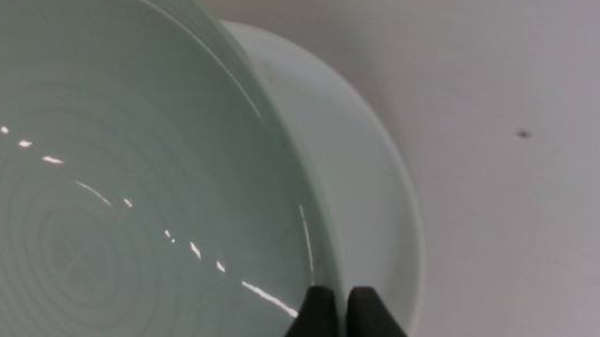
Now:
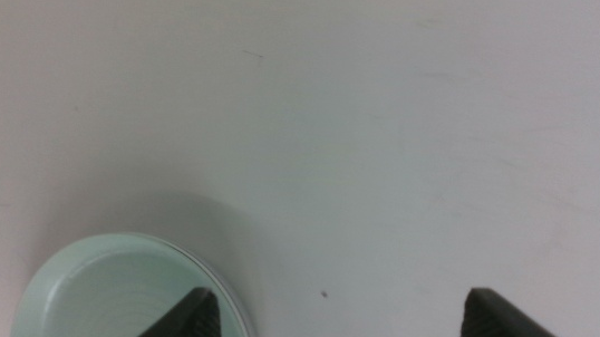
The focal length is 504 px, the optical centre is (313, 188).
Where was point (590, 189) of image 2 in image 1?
out of view
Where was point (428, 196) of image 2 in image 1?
out of view
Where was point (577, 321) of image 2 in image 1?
out of view
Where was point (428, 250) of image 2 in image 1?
out of view
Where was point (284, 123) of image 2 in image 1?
out of view
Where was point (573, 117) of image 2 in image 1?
out of view
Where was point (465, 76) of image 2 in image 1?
out of view
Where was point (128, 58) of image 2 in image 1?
out of view
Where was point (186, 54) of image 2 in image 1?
out of view
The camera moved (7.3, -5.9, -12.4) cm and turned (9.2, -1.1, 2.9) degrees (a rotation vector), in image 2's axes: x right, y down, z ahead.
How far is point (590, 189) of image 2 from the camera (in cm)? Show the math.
Same point in image 1: out of view, so can't triangulate
Depth by eye: about 27.9 cm
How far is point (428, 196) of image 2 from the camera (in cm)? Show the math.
Same point in image 1: out of view, so can't triangulate
Depth by eye: about 30.6 cm
